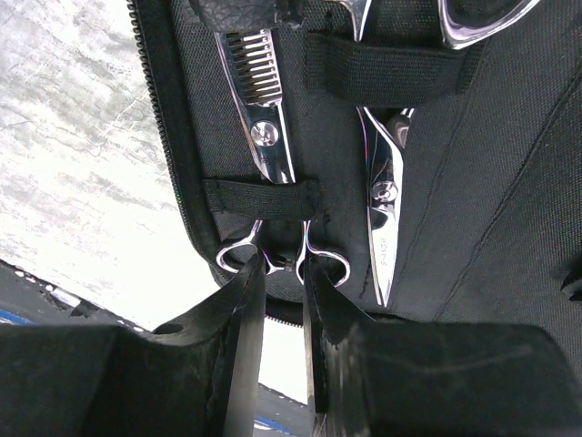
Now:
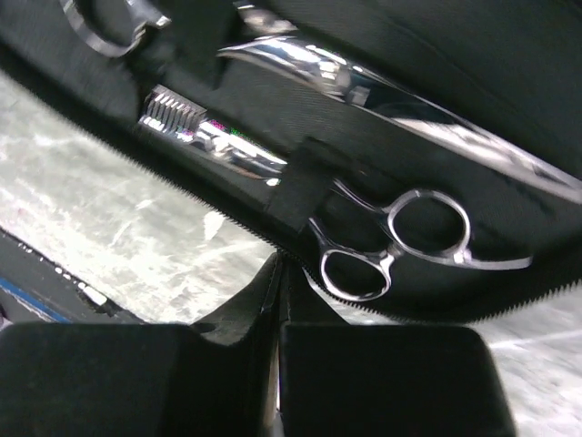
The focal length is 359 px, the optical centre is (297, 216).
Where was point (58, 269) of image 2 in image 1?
[19, 273]
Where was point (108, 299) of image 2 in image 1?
[82, 301]
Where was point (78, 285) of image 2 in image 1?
[45, 288]
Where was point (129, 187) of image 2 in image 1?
[156, 218]
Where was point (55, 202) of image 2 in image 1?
[42, 217]
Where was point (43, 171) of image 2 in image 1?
[35, 189]
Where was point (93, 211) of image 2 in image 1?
[95, 231]
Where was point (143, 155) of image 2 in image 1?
[195, 203]
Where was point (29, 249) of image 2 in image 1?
out of view
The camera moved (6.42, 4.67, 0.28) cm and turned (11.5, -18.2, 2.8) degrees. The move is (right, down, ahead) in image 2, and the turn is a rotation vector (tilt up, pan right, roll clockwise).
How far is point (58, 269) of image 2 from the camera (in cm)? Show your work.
Match in image 1: (19, 273)
Lens distortion: small
Without the rotation = (19, 273) rotated by (-11.5, 18.2, -2.8) degrees = (165, 344)
Parallax in x = 165 - 58 = 107 px
Pixels from centre = 165 - 297 = -132 px
Depth = (focal length · move right - pixels from centre · move ahead) / parallax = (359 · 6.42 - (-132) · 0.28) / 107 = (2304.78 - (-36.96)) / 107 = 2341.74 / 107 = 21.9 cm
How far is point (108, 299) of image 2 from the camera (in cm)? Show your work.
Match in image 1: (82, 301)
Lens distortion: small
Without the rotation = (82, 301) rotated by (-11.5, 18.2, -2.8) degrees = (213, 374)
Parallax in x = 213 - 108 = 105 px
Pixels from centre = 213 - 297 = -84 px
Depth = (focal length · move right - pixels from centre · move ahead) / parallax = (359 · 6.42 - (-84) · 0.28) / 105 = (2304.78 - (-23.52)) / 105 = 2328.3 / 105 = 22.2 cm
